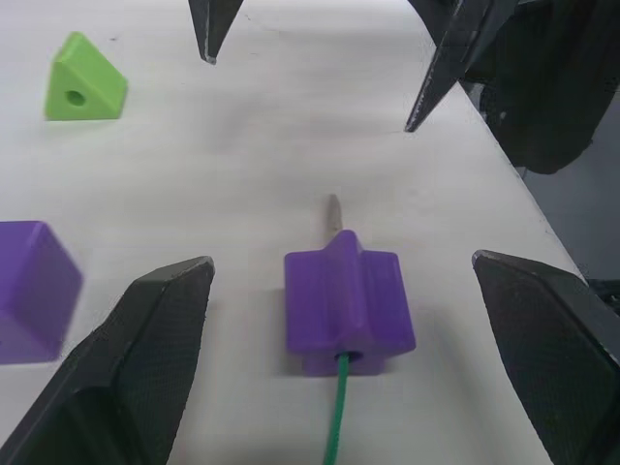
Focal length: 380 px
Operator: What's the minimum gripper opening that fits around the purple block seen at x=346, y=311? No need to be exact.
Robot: 3 centimetres
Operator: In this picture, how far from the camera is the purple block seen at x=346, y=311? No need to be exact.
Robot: 9 centimetres
